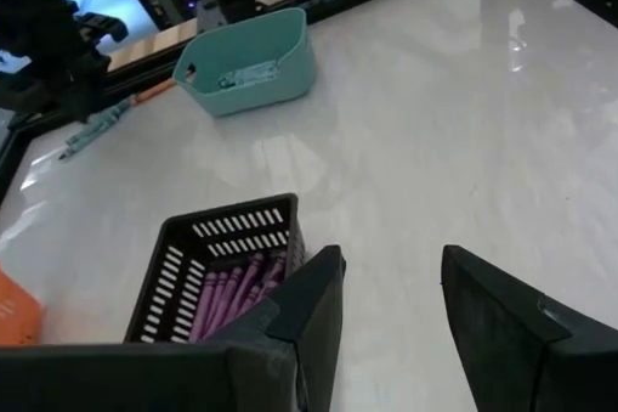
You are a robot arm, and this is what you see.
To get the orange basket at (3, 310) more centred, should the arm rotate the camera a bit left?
yes
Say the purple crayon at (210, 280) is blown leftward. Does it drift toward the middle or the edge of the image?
the edge
